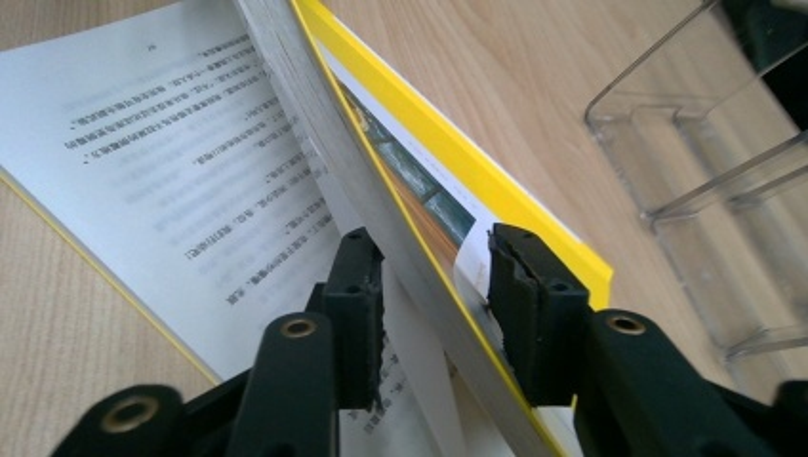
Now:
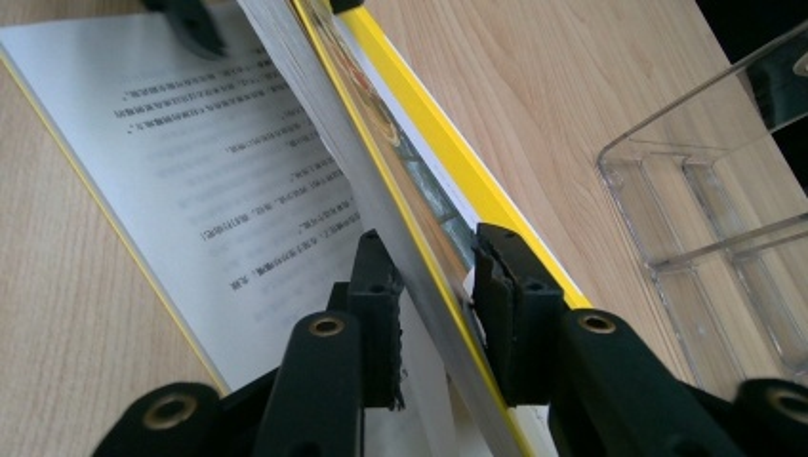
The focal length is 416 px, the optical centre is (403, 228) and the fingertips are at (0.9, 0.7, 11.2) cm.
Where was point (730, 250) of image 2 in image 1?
[731, 199]
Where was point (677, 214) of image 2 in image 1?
[672, 165]
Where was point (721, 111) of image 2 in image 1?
[703, 54]
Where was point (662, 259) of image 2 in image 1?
[658, 207]
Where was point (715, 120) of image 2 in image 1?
[699, 66]
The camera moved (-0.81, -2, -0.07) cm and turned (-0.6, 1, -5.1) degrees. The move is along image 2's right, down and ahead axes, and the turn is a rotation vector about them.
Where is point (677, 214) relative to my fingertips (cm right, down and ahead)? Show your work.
Match in image 1: (672, 165)
Lens distortion: small
Without the rotation = (672, 165) rotated by (0.6, -1, 5.1) degrees = (667, 185)
Disparity in y = 185 - 214 = -29 px
Pixels from centre = 185 - 228 = -43 px
Depth = (focal length · move down - pixels from centre · move ahead) / disparity = (416 · (-2) - (-43) · (-0.07)) / (-29) = (-832 - 3.01) / (-29) = -835.01 / (-29) = 28.8 cm
Right of the camera ≈ 19.2 cm
Down from the camera ≈ -1.0 cm
Offset = (right, down, depth) - fingertips = (19.2, -1.0, 28.8) - (0.9, 0.7, 11.2) = (18.3, -1.7, 17.6) cm
Between the fingers? no
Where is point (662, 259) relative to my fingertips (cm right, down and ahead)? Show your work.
Match in image 1: (658, 207)
Lens distortion: small
Without the rotation = (658, 207) rotated by (0.6, -1, 5.1) degrees = (649, 225)
Disparity in y = 225 - 259 = -34 px
Pixels from centre = 225 - 228 = -3 px
Depth = (focal length · move down - pixels from centre · move ahead) / disparity = (416 · (-2) - (-3) · (-0.07)) / (-34) = (-832 - 0.21) / (-34) = -832.21 / (-34) = 24.5 cm
Right of the camera ≈ 15.4 cm
Down from the camera ≈ 1.9 cm
Offset = (right, down, depth) - fingertips = (15.4, 1.9, 24.5) - (0.9, 0.7, 11.2) = (14.5, 1.2, 13.3) cm
Between the fingers? no
